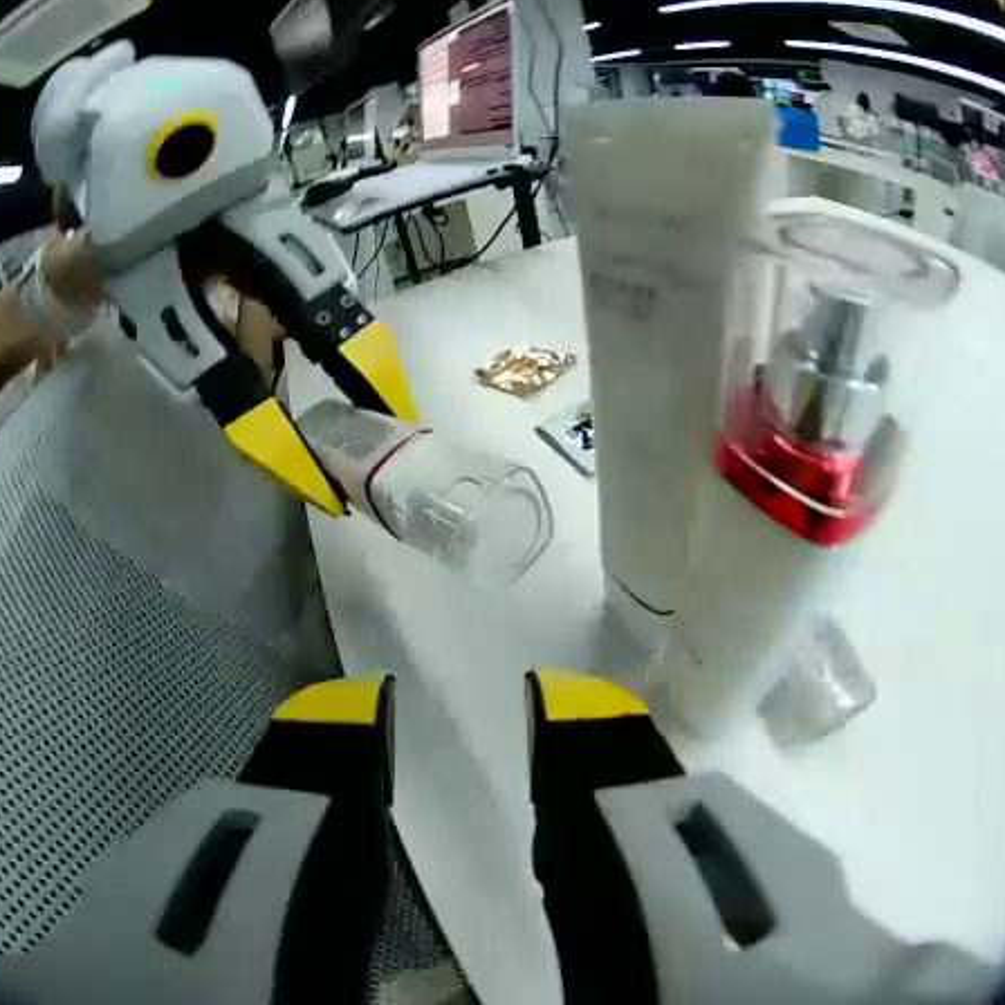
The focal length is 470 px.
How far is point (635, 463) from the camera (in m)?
0.12
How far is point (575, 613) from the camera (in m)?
0.20
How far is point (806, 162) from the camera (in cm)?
163.9
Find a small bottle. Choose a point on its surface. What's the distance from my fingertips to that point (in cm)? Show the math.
Where the fingertips would meet: pixel (503, 657), depth ≈ 12.8 cm
Small bottle: pixel (465, 505), depth ≈ 10.7 cm
Ahead = object depth - fingertip depth = 10.7 - 12.8 = -2.1 cm
Right of the fingertips ≈ -1.1 cm
Down from the fingertips ≈ -4.6 cm
Total distance = √(ahead² + right² + down²) = √((-2.1)² + (-1.1)² + (-4.6)²) = 5.2 cm
